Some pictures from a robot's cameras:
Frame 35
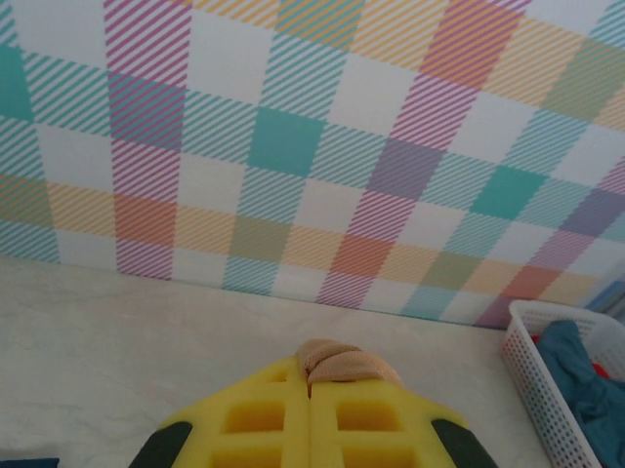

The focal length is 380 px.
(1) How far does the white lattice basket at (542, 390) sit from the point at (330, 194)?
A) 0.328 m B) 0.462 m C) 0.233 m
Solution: B
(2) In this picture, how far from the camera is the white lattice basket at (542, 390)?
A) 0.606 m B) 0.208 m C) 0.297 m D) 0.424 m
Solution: A
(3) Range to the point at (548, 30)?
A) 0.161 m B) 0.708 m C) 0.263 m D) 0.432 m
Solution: D
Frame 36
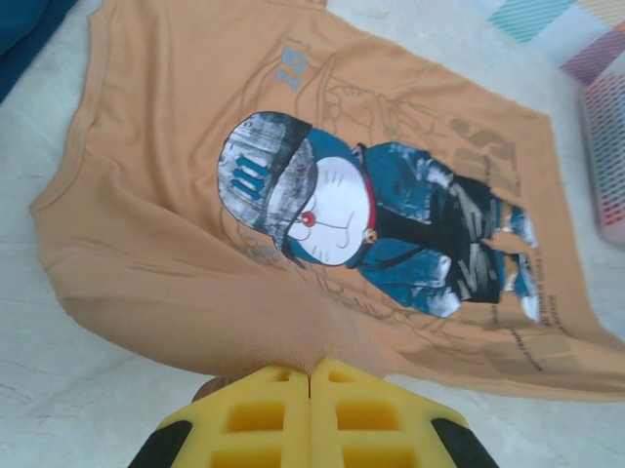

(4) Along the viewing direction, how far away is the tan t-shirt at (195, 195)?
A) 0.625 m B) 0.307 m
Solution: B
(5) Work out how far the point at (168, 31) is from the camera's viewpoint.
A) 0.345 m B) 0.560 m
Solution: A
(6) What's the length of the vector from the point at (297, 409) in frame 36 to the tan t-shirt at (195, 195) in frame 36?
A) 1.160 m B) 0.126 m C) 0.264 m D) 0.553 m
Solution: C
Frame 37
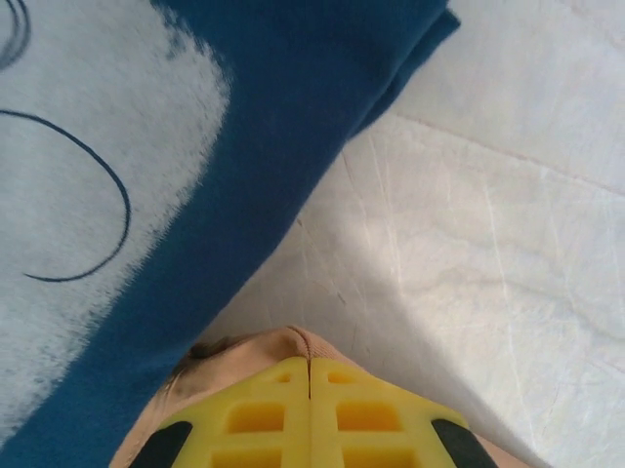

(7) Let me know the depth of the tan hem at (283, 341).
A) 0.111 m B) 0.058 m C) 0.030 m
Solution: A
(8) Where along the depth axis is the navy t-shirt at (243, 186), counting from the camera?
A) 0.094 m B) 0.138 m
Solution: A
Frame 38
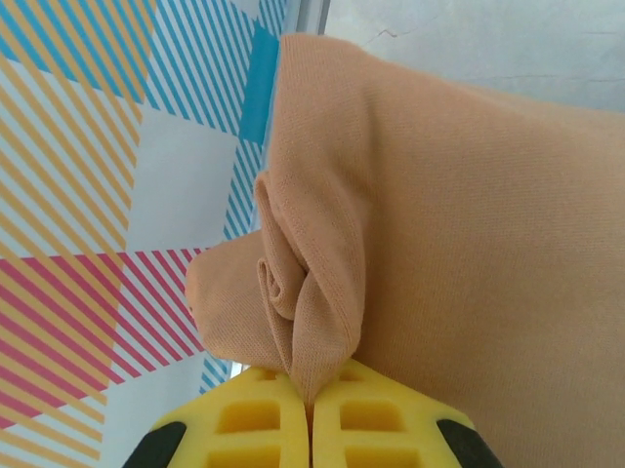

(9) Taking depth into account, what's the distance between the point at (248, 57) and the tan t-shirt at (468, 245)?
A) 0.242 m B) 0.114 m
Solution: A
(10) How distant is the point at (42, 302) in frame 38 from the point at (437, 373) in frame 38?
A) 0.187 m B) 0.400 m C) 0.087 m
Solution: A
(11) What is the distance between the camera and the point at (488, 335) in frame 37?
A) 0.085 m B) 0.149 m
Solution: B
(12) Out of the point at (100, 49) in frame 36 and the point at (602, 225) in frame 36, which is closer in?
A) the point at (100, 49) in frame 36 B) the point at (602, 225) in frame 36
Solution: A
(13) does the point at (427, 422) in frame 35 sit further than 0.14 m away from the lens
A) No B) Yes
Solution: A
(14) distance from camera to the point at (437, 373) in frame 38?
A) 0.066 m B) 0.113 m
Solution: B
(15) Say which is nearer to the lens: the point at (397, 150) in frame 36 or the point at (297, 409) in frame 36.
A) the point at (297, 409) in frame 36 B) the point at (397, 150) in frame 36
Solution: A
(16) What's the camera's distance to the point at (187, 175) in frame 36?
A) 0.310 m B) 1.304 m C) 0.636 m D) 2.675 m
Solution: A
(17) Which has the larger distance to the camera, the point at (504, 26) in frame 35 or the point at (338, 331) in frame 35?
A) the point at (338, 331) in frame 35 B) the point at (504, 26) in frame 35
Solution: A
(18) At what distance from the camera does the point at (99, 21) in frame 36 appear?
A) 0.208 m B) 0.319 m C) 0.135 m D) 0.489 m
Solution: B
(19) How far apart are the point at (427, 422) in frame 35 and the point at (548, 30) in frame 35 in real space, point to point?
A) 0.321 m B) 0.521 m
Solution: B
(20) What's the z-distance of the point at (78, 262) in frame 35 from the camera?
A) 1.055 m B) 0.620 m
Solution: B
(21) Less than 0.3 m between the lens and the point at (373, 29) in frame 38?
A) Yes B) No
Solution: A
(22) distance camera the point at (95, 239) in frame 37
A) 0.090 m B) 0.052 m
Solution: A
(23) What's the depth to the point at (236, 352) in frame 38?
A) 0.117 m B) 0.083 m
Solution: B
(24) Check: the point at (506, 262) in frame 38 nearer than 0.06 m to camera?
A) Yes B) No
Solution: B
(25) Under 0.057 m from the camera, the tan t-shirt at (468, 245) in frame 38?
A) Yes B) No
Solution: B
